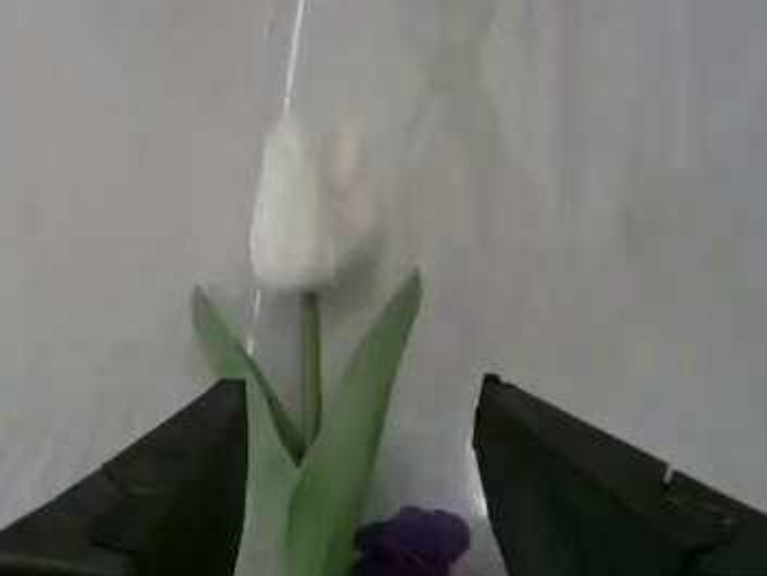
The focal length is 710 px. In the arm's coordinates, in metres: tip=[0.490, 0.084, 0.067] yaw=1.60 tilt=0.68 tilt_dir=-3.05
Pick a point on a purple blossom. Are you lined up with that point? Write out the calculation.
Purple blossom: pixel (405, 551)
Spot straight below the gripper: (358, 454)
Error right in the image ≈ 0.010 m
Error up in the image ≈ -0.022 m
Image right, in the arm's axes = (cos(yaw), sin(yaw)) = (cos(1.60), sin(1.60)) = (-0.029, 1.000)
Image up, in the arm's axes = (-sin(yaw), cos(yaw)) = (-1.000, -0.029)
Move = error right × image right + error up × image up = 0.010 × (-0.029, 1.000) + (-0.022) × (-1.000, -0.029) = (0.022, 0.011) m
Target = tip + move = (0.490, 0.084) + (0.022, 0.011) = (0.512, 0.095) m
Distance to move = √(0.022² + 0.011²) = 0.025 m
Lined up (within 0.02 m)? 0.025 ≥ 0.02, so no
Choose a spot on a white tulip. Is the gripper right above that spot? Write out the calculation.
White tulip: pixel (300, 205)
Spot straight below the gripper: (358, 454)
Error right in the image ≈ -0.013 m
Error up in the image ≈ 0.064 m
Image right, in the arm's axes = (cos(yaw), sin(yaw)) = (cos(1.60), sin(1.60)) = (-0.029, 1.000)
Image up, in the arm's axes = (-sin(yaw), cos(yaw)) = (-1.000, -0.029)
Move = error right × image right + error up × image up = -0.013 × (-0.029, 1.000) + 0.064 × (-1.000, -0.029) = (-0.064, -0.015) m
Target = tip + move = (0.490, 0.084) + (-0.064, -0.015) = (0.426, 0.069) m
Distance to move = √((-0.064)² + (-0.015)²) = 0.066 m
Lined up (within 0.02 m)? 0.066 ≥ 0.02, so no
